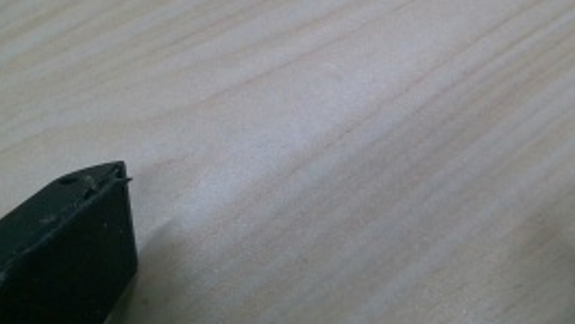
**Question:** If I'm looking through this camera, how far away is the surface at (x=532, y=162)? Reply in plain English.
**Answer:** It's 10.2 cm away.

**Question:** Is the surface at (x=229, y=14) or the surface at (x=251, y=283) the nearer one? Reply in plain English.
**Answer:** The nearer one is the surface at (x=251, y=283).

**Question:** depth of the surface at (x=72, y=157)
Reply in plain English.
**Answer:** 11.2 cm.

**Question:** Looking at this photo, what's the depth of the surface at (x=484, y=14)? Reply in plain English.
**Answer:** Approximately 12.1 cm.

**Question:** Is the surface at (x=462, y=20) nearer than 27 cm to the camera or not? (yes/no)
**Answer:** yes

